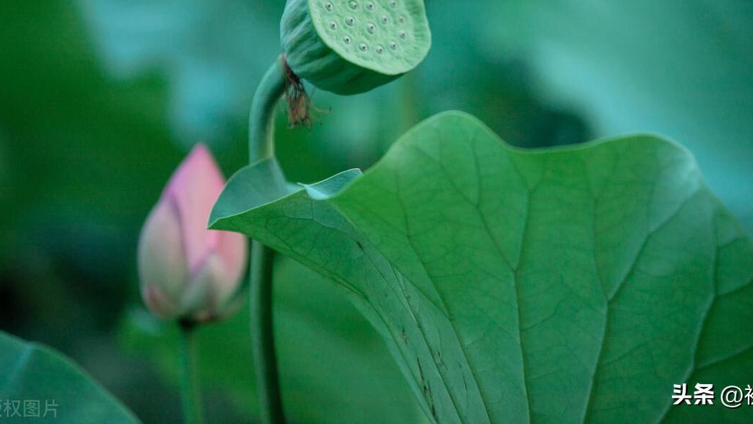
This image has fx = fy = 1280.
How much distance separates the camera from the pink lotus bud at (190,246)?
82.7 centimeters
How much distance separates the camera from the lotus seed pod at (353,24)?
67.9 centimeters
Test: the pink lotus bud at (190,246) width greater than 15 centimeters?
no
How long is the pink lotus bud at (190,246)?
11.4 centimeters
